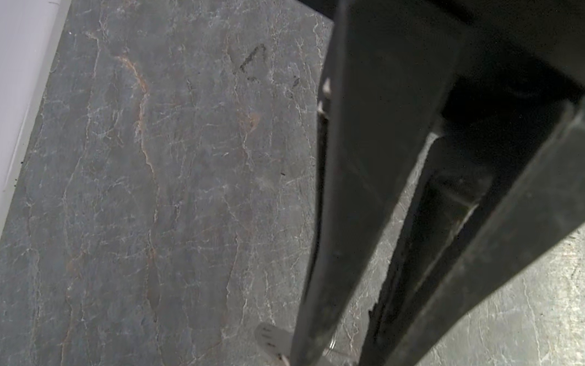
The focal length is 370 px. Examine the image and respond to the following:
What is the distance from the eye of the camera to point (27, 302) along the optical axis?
1.568 ft

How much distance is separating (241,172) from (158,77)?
0.182 m

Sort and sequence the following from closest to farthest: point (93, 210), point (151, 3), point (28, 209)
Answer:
point (93, 210) → point (28, 209) → point (151, 3)

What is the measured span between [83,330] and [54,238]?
116 millimetres

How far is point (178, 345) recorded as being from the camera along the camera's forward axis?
39.8 cm

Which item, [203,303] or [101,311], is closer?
[203,303]

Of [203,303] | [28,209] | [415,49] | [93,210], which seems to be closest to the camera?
[415,49]

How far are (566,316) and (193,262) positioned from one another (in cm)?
38.0

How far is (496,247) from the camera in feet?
0.206

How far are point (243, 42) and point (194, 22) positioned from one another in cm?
8.1

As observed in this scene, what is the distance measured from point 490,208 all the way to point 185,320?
1.299ft

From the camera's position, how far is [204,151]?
0.476 meters

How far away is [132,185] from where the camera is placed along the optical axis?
1.611 feet

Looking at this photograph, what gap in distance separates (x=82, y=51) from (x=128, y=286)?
1.076 feet

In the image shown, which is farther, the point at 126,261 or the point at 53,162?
the point at 53,162

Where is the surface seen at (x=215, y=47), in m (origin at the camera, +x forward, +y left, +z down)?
(0.529, 0.090, -0.157)

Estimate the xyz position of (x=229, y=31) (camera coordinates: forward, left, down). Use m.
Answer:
(0.531, 0.072, -0.178)

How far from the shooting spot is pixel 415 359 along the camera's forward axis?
0.076m

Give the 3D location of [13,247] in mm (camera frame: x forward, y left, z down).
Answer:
(513, 325, 78)

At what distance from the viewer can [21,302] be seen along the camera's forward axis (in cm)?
48.1

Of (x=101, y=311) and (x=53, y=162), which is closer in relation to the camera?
(x=101, y=311)

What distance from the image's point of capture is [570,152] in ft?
0.179

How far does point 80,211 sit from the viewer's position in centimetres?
50.2
